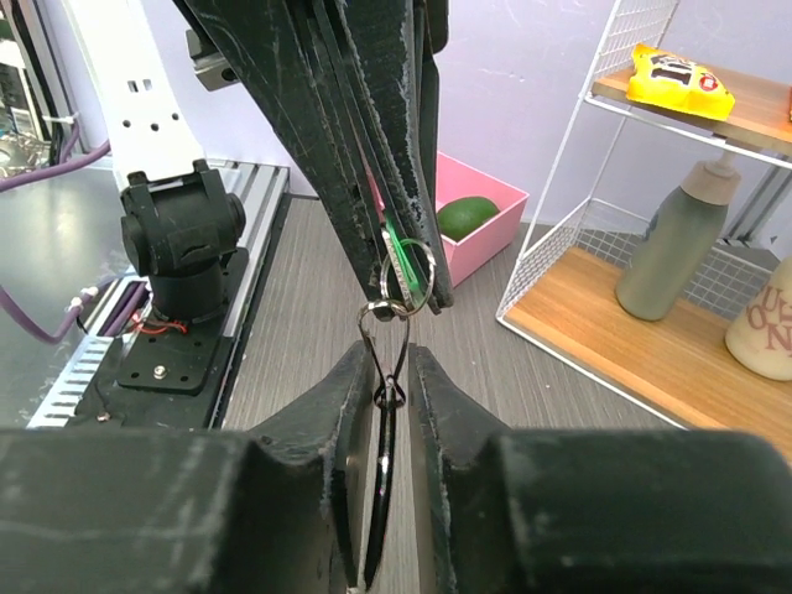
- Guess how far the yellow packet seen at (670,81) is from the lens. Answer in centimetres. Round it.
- around 32 centimetres
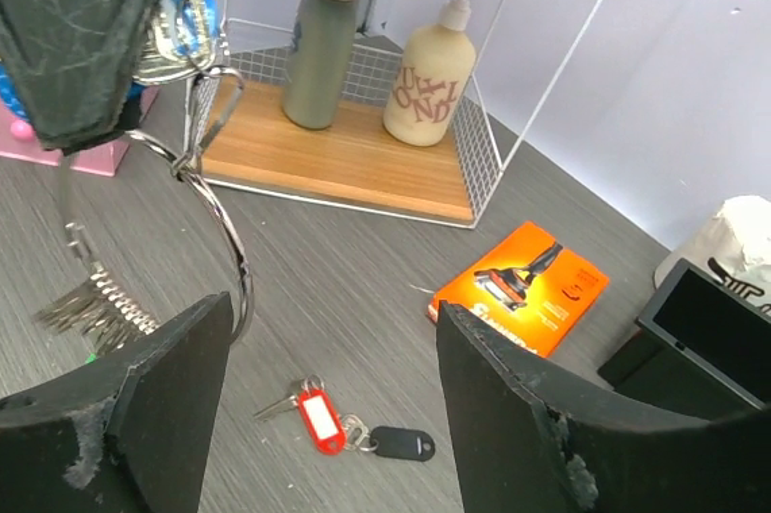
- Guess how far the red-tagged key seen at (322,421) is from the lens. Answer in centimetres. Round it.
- around 36 centimetres
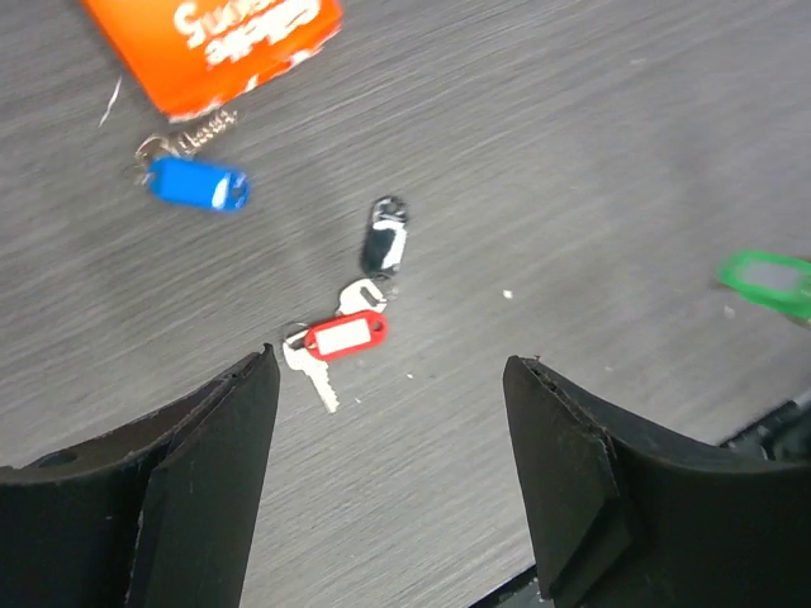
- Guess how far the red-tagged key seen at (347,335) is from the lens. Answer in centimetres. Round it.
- around 28 centimetres
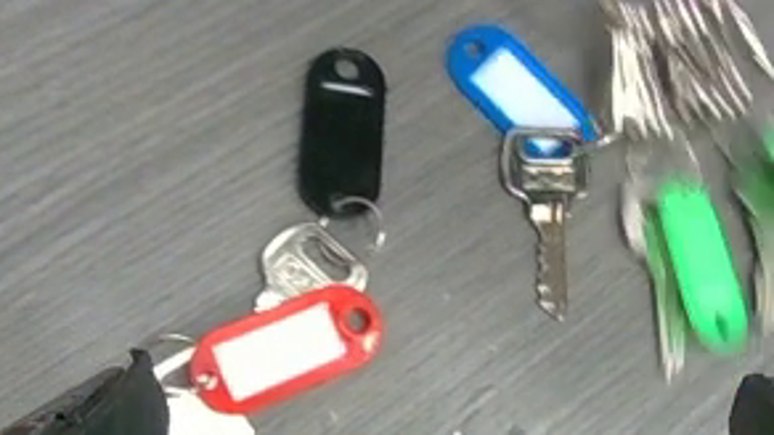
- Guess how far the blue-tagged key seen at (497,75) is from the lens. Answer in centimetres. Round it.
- around 29 centimetres
